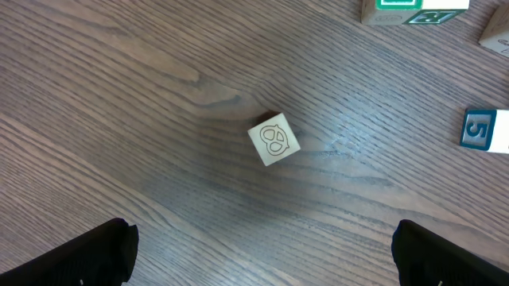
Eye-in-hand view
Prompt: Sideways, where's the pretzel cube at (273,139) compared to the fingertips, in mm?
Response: 14 mm to the right.

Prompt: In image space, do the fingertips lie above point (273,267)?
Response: Yes.

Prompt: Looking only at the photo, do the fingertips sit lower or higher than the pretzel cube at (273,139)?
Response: Lower.

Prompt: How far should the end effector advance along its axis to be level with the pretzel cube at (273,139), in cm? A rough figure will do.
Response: 10 cm.

